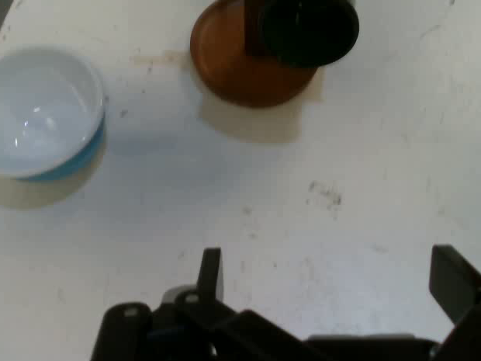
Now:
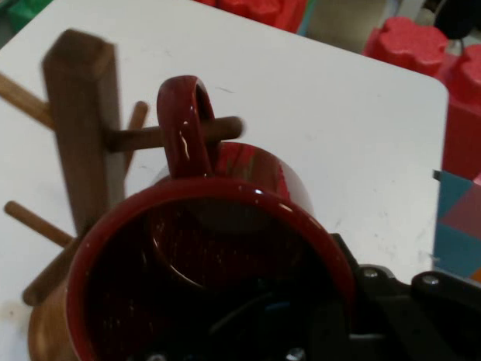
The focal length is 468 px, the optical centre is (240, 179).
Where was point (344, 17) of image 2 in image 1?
out of view
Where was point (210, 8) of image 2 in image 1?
out of view
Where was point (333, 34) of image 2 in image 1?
out of view
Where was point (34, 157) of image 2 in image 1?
out of view
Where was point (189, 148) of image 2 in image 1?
out of view
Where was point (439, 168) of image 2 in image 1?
out of view
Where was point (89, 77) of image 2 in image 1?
out of view
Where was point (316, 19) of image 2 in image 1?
out of view
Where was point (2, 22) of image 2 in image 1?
out of view
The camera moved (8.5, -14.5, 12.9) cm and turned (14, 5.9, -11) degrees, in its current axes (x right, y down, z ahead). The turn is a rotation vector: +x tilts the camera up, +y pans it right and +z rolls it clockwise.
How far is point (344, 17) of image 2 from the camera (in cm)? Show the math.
In image 1: out of view, so can't triangulate
Depth by eye: about 179.2 cm
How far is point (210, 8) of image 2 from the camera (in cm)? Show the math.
In image 1: out of view, so can't triangulate
Depth by eye: about 74.2 cm
